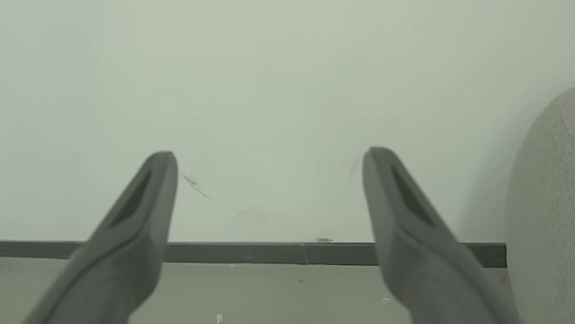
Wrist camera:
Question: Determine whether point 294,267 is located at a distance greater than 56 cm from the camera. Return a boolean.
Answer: true

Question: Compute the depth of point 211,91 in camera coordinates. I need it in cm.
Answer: 61.2 cm

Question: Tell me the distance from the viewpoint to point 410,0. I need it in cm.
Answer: 49.3 cm

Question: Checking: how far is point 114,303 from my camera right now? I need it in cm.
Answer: 7.4 cm

